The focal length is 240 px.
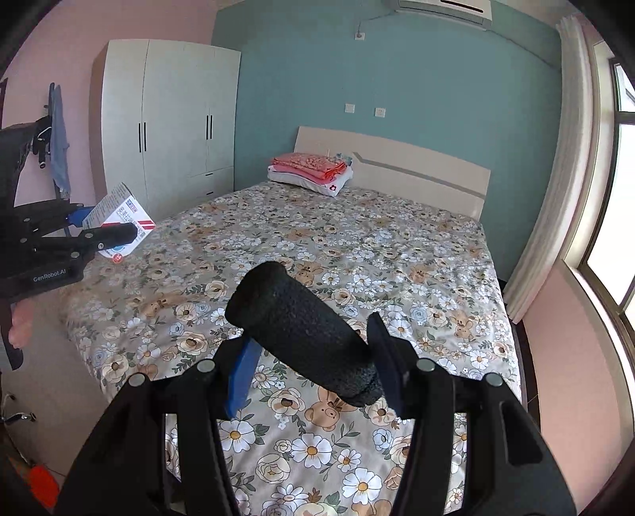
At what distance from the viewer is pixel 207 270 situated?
86.6 cm

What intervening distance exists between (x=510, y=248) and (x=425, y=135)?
125.0 cm

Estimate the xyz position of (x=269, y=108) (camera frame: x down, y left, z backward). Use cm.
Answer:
(-161.9, 48.4, -220.1)

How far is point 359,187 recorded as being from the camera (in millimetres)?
2067

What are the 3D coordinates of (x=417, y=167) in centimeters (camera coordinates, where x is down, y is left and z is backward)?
(-77.1, -85.4, -180.1)

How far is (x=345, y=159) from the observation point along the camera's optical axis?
6.688ft

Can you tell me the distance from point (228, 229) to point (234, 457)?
1.060 meters

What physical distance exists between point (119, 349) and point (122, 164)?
1.796 m

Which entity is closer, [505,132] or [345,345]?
[345,345]

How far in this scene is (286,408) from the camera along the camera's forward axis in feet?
1.511

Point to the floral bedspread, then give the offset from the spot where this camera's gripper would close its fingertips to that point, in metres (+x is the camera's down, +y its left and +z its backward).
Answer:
(357,254), offset (-0.062, -0.194, -0.965)

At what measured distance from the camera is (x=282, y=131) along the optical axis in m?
2.260

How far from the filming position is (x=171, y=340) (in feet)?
1.851

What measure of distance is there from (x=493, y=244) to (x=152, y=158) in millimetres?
3164

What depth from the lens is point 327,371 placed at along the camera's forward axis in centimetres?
9.5

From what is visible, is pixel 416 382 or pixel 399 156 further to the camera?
pixel 399 156

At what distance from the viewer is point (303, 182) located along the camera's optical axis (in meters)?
1.859

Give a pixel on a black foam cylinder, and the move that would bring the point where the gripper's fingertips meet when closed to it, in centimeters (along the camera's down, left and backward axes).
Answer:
(302,334), offset (-0.8, 0.6, 3.8)

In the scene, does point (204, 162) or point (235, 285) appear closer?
point (235, 285)
